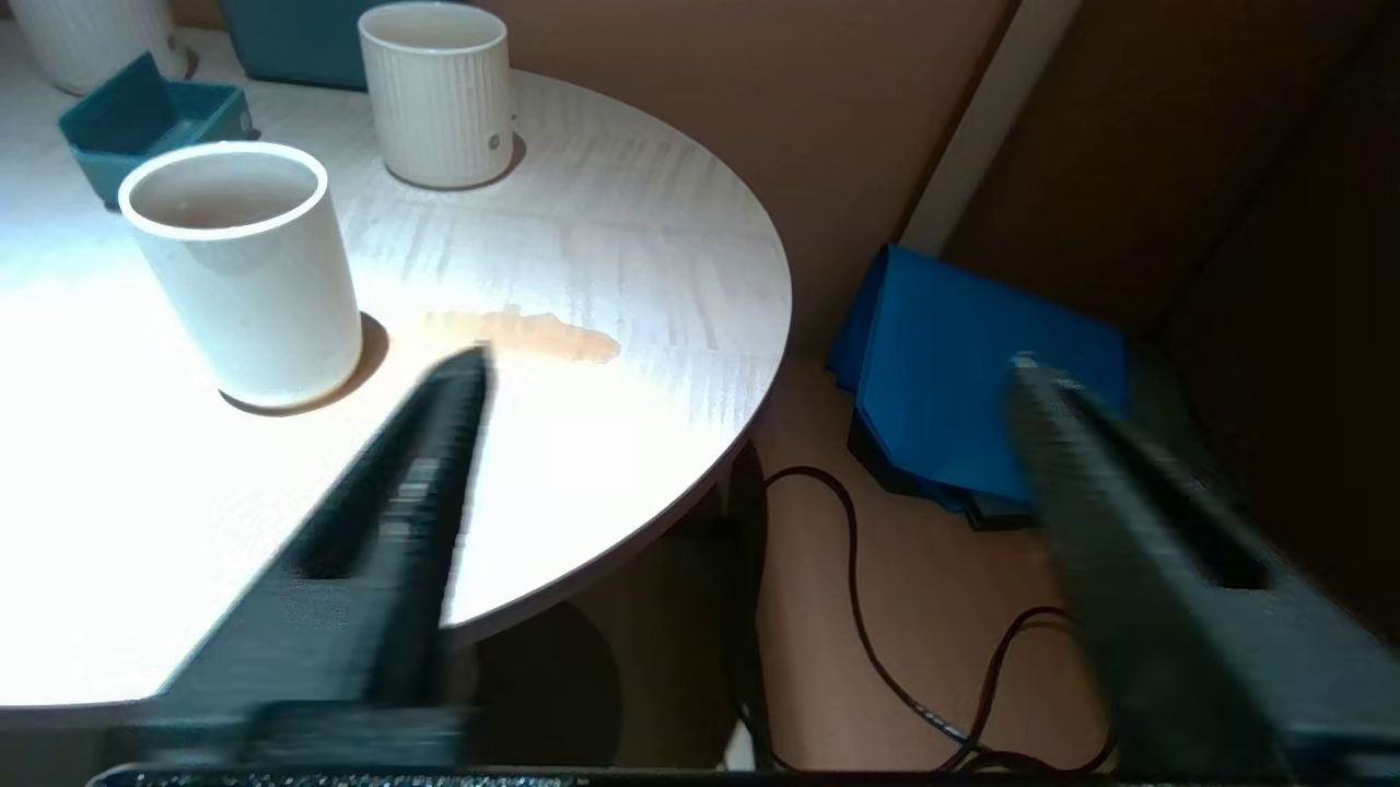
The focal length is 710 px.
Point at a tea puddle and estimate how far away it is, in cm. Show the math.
Pixel: (525, 332)
Endpoints: (420, 319), (620, 345)
Size in the image = sqrt((620 - 420)^2 + (345 - 319)^2) = 202 px
Actual size: about 11.0 cm
Depth = focal length * actual size / size in the image = 710 * 11.0 / 202 = 38.7 cm
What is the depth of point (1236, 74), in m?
0.63
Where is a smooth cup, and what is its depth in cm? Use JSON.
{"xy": [246, 285], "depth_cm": 27.0}
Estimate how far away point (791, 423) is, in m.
0.80
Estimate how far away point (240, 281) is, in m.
0.27
